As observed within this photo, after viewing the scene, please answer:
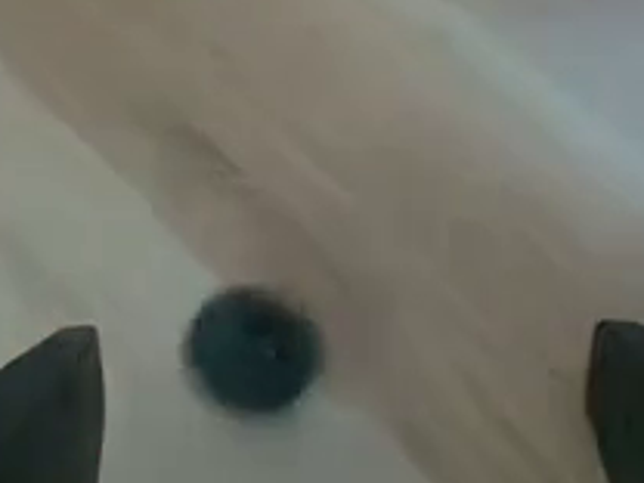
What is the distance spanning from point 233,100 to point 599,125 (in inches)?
1.78

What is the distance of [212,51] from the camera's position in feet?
0.429

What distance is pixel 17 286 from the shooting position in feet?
0.438

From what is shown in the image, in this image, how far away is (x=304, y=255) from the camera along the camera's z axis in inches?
4.93

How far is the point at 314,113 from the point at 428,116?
1.4cm

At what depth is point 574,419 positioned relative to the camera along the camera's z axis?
0.382 ft

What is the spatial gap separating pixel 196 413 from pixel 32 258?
0.031 m

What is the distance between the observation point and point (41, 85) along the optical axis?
0.446ft

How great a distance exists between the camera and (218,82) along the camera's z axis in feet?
0.427

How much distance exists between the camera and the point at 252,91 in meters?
0.129

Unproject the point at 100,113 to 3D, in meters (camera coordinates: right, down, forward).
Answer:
(-0.030, -0.017, 0.133)

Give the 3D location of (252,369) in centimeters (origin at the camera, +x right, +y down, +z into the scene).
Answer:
(-0.9, 1.6, 12.5)

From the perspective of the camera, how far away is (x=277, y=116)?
0.419 ft

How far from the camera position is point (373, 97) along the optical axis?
0.125 metres

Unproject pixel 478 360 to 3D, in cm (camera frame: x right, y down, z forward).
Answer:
(1.8, 1.4, 11.9)
